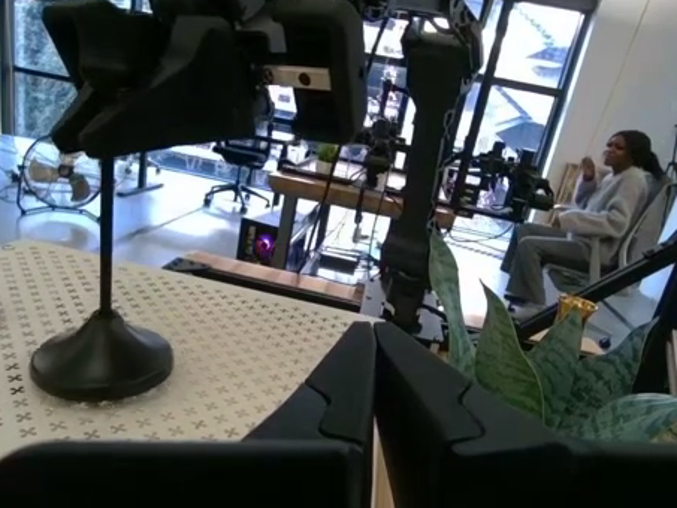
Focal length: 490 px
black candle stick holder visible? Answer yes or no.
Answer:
yes
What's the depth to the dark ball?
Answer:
not in the image
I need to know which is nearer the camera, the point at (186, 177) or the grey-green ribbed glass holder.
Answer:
not in view
